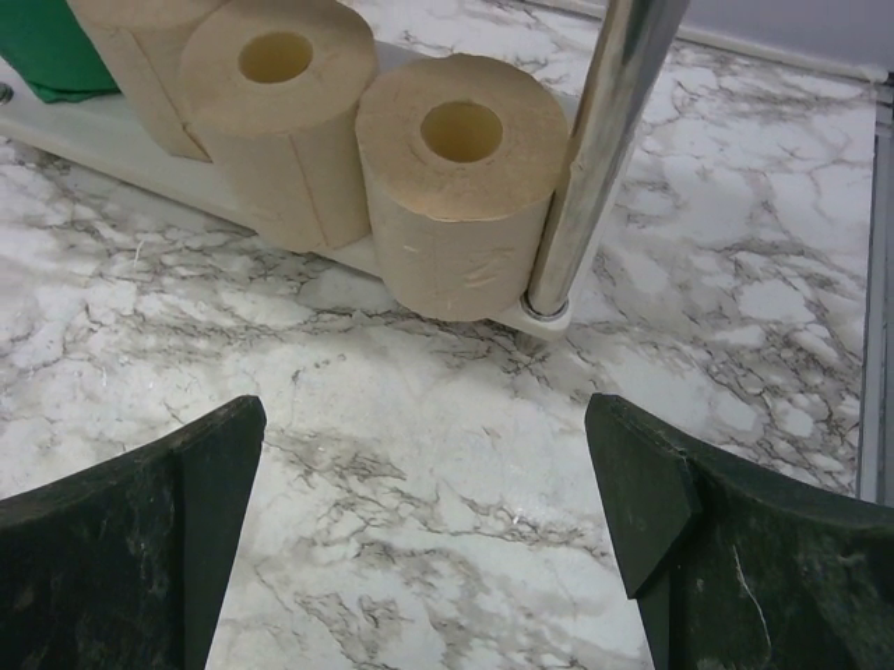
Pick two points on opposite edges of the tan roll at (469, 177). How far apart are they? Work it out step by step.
Real size ≈ 14.8 cm
Endpoints: (450, 57), (492, 316)
Apparent size = √((492 - 450)² + (316 - 57)²) = 262 px
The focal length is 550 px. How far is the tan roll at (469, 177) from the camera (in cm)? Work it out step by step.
Depth = focal length × real size / apparent size = 550 × 14.8 / 262 = 31.1 cm
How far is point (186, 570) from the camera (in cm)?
10.3
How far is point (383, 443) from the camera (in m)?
0.385
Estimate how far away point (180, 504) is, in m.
0.101
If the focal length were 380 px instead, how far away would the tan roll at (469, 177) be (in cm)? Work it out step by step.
Depth = focal length × real size / apparent size = 380 × 14.8 / 262 = 21.5 cm
